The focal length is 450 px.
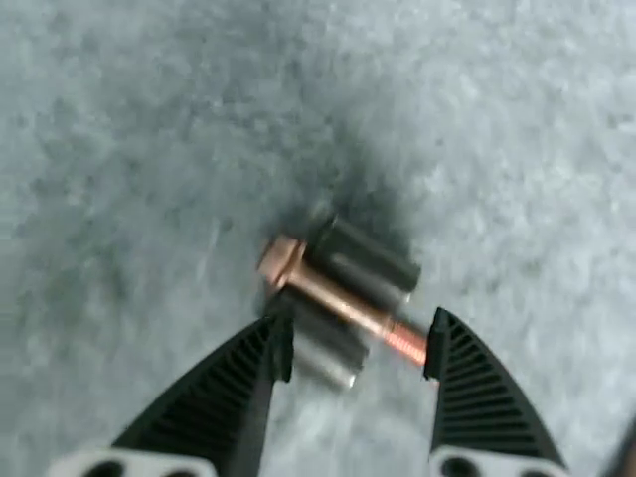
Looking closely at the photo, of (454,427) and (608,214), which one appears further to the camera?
(608,214)

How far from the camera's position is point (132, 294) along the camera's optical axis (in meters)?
0.140

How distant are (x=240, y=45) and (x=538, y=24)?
0.107 metres

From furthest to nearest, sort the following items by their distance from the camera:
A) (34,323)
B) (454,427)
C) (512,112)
1. (512,112)
2. (34,323)
3. (454,427)

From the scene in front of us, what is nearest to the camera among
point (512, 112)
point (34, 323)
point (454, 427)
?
point (454, 427)

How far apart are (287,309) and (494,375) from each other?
0.214ft

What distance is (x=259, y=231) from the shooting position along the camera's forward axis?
0.479 feet

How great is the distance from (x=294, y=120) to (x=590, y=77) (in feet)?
0.363

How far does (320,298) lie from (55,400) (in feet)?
0.281

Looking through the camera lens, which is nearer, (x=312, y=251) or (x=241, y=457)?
(x=241, y=457)

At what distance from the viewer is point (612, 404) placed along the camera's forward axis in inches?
6.31

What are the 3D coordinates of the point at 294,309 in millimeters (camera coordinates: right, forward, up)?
(-11, 140, -22)

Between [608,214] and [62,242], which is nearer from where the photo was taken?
[62,242]

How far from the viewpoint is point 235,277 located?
0.144m

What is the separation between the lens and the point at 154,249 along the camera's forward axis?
0.141m

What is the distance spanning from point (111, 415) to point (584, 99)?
0.193 m

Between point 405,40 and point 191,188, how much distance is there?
8.9 cm

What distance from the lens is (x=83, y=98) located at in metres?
0.141

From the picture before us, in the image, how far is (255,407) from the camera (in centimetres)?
9.8

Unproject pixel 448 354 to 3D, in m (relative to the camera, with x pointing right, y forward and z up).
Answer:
(0.028, 0.107, -0.028)

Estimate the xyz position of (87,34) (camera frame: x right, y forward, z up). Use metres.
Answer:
(-0.077, 0.142, 0.065)

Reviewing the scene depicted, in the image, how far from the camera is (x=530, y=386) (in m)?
0.156

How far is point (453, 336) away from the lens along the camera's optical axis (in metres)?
0.115
